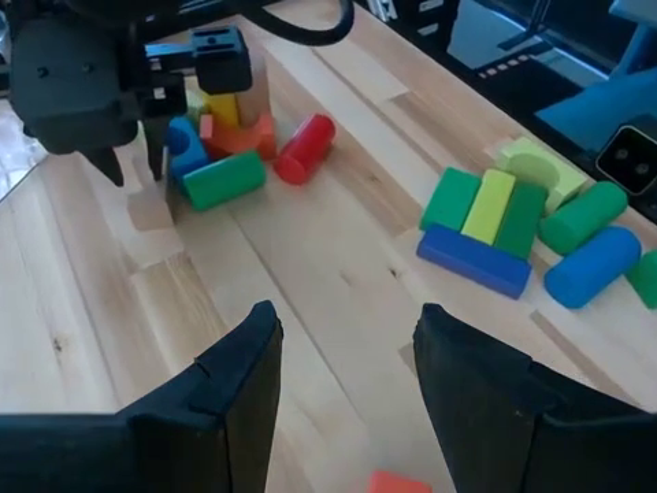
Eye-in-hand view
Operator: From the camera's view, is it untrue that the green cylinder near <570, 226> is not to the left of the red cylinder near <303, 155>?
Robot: no
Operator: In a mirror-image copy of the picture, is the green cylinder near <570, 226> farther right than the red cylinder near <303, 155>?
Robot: no
